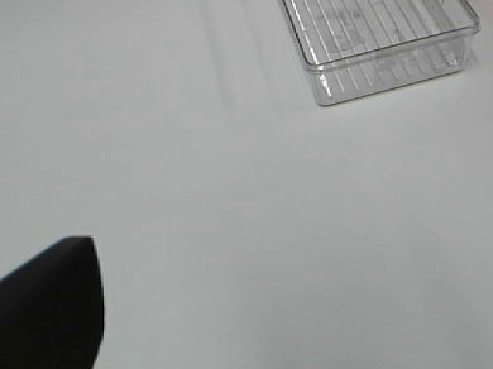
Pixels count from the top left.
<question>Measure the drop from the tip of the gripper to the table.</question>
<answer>244 millimeters</answer>
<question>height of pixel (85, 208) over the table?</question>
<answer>0 millimeters</answer>
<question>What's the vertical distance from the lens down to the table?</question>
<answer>355 millimeters</answer>
